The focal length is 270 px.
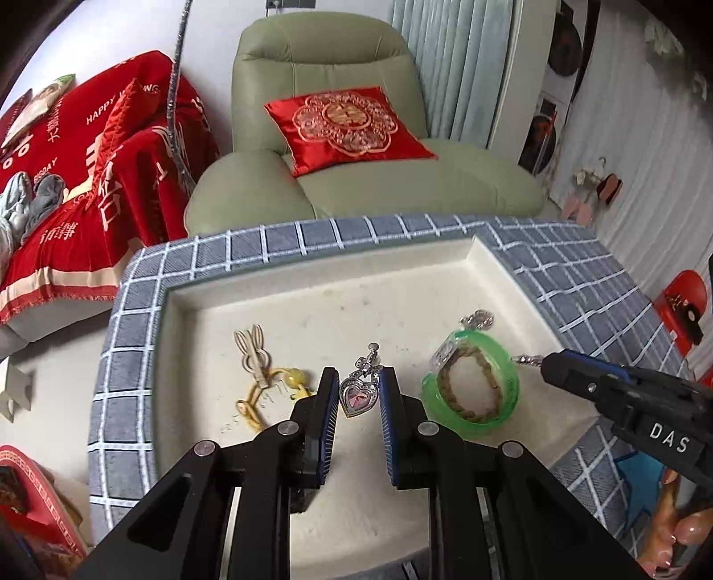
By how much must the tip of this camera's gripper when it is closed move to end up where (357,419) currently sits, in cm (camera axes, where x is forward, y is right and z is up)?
(3.2, -0.1, -3.7)

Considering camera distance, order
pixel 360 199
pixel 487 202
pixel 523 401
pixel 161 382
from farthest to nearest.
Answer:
pixel 487 202, pixel 360 199, pixel 523 401, pixel 161 382

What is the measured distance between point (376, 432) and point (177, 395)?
0.137 m

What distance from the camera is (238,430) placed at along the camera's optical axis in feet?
0.488

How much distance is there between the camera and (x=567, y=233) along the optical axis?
36.8cm

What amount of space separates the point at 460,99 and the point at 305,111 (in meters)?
0.648

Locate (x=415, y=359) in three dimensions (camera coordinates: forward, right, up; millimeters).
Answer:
(194, 40, -40)

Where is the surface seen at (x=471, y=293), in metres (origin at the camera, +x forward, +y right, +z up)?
(0.246, 0.106, 0.011)

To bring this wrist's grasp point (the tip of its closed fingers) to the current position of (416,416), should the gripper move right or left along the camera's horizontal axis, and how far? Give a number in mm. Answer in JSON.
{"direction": "right", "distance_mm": 20}

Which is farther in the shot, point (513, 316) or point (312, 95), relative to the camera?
point (312, 95)

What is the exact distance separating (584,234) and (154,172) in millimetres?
936

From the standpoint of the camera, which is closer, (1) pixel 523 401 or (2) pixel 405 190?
(1) pixel 523 401

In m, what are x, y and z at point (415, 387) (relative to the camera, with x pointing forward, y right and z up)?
(0.179, 0.038, -0.056)

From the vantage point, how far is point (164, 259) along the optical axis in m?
0.243

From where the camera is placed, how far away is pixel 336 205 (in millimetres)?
510

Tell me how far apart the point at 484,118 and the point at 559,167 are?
4.787 feet

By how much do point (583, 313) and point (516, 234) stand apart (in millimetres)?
148

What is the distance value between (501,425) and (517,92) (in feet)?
4.144

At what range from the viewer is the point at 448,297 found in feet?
0.783

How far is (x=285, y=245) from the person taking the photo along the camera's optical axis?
273mm

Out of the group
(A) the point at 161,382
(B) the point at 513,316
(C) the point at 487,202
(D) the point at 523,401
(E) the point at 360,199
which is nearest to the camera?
(A) the point at 161,382

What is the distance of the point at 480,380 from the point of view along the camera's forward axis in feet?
0.602

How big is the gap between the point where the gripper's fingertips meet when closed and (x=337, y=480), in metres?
0.068

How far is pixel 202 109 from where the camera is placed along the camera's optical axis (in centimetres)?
83.1

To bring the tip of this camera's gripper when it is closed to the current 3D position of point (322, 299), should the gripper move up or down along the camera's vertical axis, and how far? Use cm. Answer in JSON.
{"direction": "up", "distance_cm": 3.9}

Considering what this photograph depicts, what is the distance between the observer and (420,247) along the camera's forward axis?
0.790 ft

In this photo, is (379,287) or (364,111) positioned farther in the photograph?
(364,111)
